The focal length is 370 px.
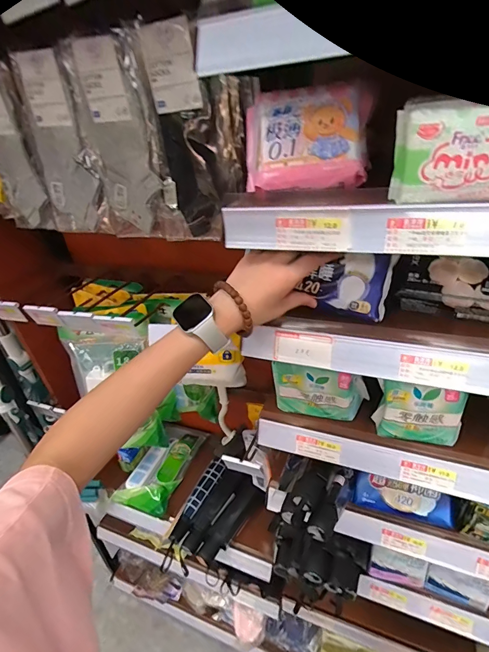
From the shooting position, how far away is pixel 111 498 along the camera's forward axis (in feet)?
3.36

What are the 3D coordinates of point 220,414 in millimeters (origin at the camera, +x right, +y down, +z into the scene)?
(-54, 195, 819)

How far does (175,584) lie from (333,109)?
143.2 cm

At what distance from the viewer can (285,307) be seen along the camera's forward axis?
42.6 cm

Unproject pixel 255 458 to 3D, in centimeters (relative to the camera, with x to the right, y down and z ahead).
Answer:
(2.2, 27.5, 76.6)

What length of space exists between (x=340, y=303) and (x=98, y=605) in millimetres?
1628

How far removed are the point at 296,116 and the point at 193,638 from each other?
61.74 inches

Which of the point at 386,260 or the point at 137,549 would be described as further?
the point at 137,549

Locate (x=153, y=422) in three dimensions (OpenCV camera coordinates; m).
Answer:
(-0.192, 0.205, 0.782)

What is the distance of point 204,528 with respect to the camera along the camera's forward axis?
2.923ft

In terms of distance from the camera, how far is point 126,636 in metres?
1.31

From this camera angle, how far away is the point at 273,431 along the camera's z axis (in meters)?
0.57

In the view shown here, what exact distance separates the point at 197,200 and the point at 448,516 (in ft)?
1.99

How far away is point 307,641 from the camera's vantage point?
3.376 ft

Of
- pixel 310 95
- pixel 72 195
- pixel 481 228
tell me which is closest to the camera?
pixel 481 228

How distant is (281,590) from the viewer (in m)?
0.95

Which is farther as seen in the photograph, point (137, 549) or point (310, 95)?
point (137, 549)

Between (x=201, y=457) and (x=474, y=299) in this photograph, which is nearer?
(x=474, y=299)

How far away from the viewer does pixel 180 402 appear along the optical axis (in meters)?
0.85

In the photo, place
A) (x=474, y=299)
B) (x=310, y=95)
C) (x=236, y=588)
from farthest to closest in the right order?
(x=236, y=588) → (x=474, y=299) → (x=310, y=95)

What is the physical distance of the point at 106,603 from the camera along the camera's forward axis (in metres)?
1.42

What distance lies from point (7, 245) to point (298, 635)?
4.272ft

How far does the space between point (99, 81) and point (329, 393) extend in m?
0.50
